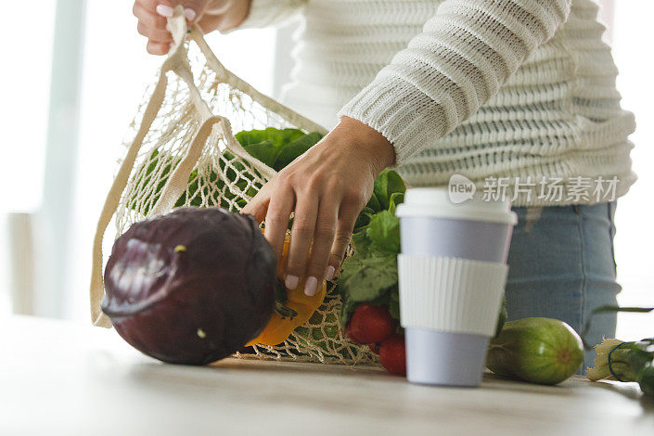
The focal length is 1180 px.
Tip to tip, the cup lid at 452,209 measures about 9 cm.
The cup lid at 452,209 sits 88 cm from the camera.
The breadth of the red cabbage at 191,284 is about 14 cm.
